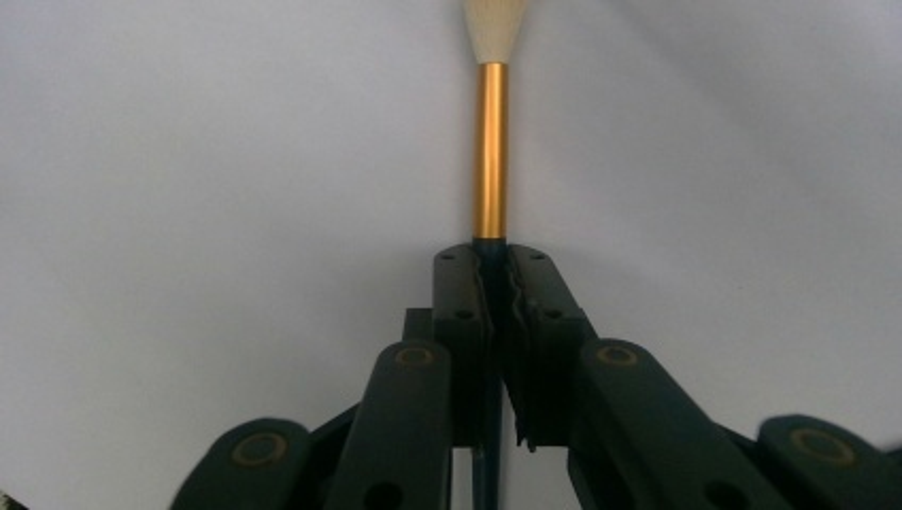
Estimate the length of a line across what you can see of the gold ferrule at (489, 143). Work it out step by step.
Physical size ~ 3.6 cm
Opposite edges: (489, 64), (489, 236)
Size in pixels = 236 - 64 = 172 px
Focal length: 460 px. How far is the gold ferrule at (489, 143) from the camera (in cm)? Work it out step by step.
Distance from the camera = focal length * physical size / size in pixels = 460 * 3.6 / 172 = 9.6 cm
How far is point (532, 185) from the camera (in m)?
0.11
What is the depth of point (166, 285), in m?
0.12
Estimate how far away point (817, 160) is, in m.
0.10
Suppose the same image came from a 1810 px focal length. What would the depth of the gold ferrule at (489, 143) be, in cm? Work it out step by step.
Distance from the camera = focal length * physical size / size in pixels = 1810 * 3.6 / 172 = 37.9 cm
